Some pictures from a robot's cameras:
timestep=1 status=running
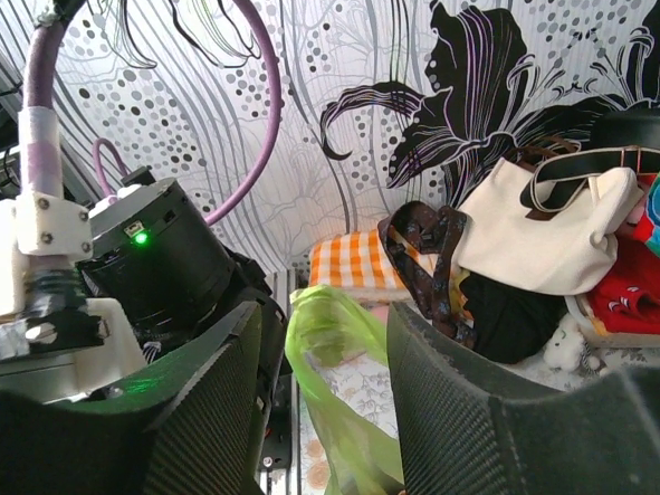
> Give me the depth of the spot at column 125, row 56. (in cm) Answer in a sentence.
The spot at column 125, row 56 is at a depth of 64.0 cm.
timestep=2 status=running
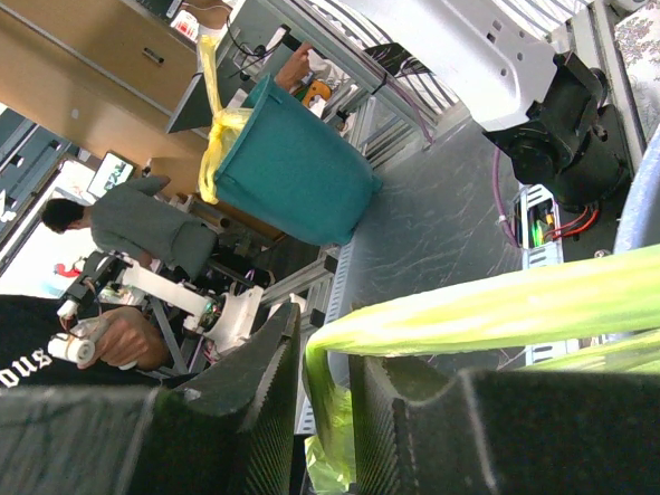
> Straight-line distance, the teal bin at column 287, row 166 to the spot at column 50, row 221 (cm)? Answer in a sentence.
The estimated distance from the spot at column 50, row 221 to the teal bin at column 287, row 166 is 253.6 cm.
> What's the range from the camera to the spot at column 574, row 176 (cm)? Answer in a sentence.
Measured from the camera, the spot at column 574, row 176 is 40.7 cm away.
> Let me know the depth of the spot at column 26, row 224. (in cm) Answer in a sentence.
The image puts the spot at column 26, row 224 at a depth of 349.7 cm.
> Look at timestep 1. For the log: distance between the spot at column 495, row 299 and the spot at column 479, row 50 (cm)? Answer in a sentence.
The segment joining the spot at column 495, row 299 and the spot at column 479, row 50 has a length of 39.6 cm.
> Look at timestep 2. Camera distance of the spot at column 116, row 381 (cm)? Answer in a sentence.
The camera sees the spot at column 116, row 381 at a depth of 87.2 cm.
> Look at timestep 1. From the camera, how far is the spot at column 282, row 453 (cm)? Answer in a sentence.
From where the picture was taken, the spot at column 282, row 453 is about 67.6 cm away.
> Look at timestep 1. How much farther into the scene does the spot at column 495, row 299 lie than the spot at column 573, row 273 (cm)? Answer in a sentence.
Relative to the spot at column 573, row 273, the spot at column 495, row 299 is further back by 9.8 cm.
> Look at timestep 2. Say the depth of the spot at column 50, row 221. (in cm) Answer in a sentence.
The distance between the camera and the spot at column 50, row 221 comes out to 265.2 cm.
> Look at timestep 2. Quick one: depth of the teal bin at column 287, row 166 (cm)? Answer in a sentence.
The distance between the camera and the teal bin at column 287, row 166 comes out to 74.3 cm.
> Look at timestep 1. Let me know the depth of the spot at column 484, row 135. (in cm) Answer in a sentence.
The distance between the camera and the spot at column 484, row 135 comes out to 79.4 cm.
